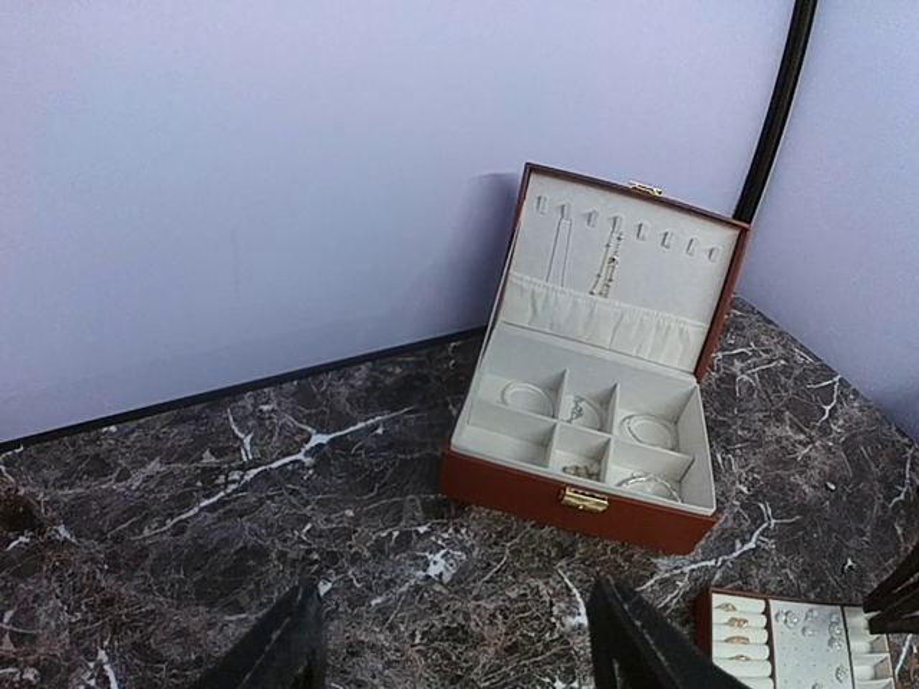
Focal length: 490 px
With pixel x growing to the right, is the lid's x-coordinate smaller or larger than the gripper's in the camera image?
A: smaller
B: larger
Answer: B
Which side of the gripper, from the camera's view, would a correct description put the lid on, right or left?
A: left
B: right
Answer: B
